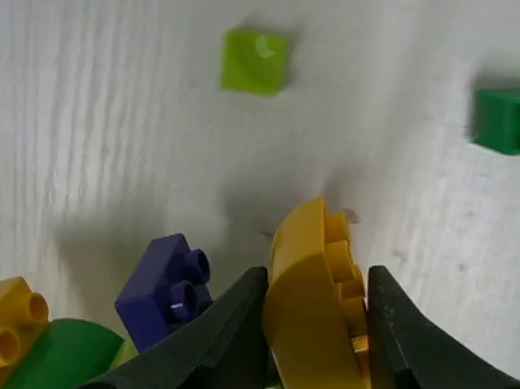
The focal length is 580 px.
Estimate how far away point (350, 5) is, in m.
0.161
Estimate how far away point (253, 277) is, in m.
0.134
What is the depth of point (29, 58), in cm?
16.5
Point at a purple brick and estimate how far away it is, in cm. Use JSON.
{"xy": [164, 295], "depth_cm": 13.2}
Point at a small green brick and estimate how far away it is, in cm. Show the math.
Position in the image: (254, 67)
Edge pixels: (222, 57), (287, 67)
Span in the image = √((287 - 222)² + (67 - 57)²) = 66 px
True span ≈ 1.8 cm
Distance from the camera = focal length × true span / span in the image = 580 × 1.8 / 66 = 15.8 cm
